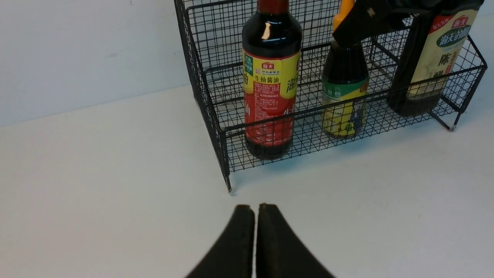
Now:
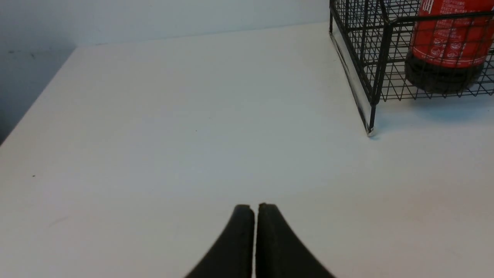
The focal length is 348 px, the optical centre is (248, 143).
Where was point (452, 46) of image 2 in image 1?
[267, 134]
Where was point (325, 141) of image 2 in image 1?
[200, 204]
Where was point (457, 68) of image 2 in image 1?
[274, 146]
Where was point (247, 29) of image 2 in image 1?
[124, 99]
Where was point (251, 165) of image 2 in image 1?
[145, 238]
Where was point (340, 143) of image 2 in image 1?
[210, 203]
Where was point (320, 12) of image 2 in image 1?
[185, 79]
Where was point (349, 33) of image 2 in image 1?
[207, 107]
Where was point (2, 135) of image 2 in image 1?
out of view
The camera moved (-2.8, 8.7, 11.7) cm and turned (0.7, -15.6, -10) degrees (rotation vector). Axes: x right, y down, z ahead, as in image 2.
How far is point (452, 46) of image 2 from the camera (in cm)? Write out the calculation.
In image 1: (267, 134)
Lens distortion: small
With the camera's turn undone = (267, 134) rotated by (-0.7, 15.6, 10) degrees = (366, 150)
Disparity in y = 150 - 46 = 104 px
Pixels from centre = 150 - 143 = 7 px
Depth = (focal length × move down - pixels from centre × move ahead) / disparity = (348 × 8.7 - 7 × 11.7) / 104 = (3027.6 - 81.9) / 104 = 2945.7 / 104 = 28.3 cm
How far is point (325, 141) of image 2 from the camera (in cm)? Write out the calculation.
In image 1: (200, 204)
Lens distortion: small
With the camera's turn undone = (200, 204) rotated by (-0.7, 15.6, 10) degrees = (285, 207)
Disparity in y = 207 - 141 = 66 px
Pixels from centre = 207 - 143 = 64 px
Depth = (focal length × move down - pixels from centre × move ahead) / disparity = (348 × 8.7 - 64 × 11.7) / 66 = (3027.6 - 748.8) / 66 = 2278.8 / 66 = 34.5 cm
